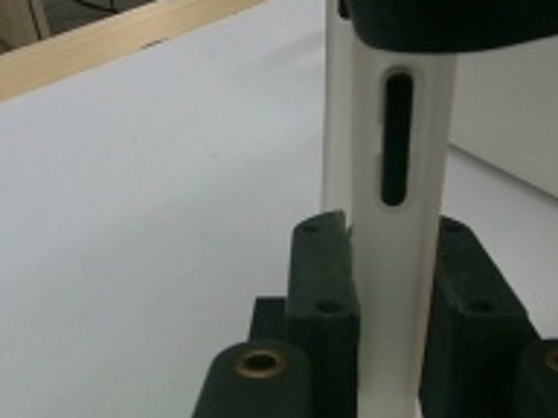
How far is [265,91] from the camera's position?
1.264 feet

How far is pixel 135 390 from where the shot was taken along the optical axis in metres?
0.232

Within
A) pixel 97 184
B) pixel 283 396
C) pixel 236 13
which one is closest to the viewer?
pixel 283 396

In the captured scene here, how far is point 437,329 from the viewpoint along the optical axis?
0.277ft

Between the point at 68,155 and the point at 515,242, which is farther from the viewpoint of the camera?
the point at 68,155

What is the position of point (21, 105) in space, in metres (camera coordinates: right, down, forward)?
(-0.148, -0.059, 0.376)

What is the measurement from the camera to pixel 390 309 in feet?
0.269

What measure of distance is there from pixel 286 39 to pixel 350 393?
38.4 centimetres

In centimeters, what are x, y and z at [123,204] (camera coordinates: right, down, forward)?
(-7.4, -0.2, 31.0)

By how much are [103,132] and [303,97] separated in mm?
117

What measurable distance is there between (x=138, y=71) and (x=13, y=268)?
17.1cm

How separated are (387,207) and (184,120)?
300mm

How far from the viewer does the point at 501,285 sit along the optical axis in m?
0.085

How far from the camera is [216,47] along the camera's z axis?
0.427 meters

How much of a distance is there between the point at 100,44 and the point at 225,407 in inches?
17.46

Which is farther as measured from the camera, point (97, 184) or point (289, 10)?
point (289, 10)

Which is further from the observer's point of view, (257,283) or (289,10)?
(289,10)

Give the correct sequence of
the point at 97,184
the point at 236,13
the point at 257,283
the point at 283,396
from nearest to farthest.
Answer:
the point at 283,396 < the point at 257,283 < the point at 97,184 < the point at 236,13

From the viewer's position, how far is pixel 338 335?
77 millimetres

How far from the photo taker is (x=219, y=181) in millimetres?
322

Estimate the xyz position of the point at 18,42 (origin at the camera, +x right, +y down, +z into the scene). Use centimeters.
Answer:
(-71.7, -46.3, 181.0)

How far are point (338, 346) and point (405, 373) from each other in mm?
15

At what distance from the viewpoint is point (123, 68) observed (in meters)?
0.408
